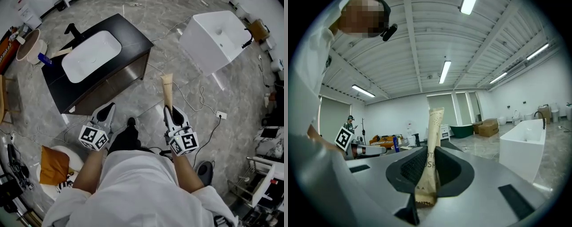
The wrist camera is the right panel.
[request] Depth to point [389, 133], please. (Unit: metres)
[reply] 3.30 metres
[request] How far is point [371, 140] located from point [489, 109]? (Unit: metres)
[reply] 7.48 metres
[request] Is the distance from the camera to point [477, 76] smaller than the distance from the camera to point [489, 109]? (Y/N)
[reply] Y
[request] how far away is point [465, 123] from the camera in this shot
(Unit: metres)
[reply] 3.80 metres
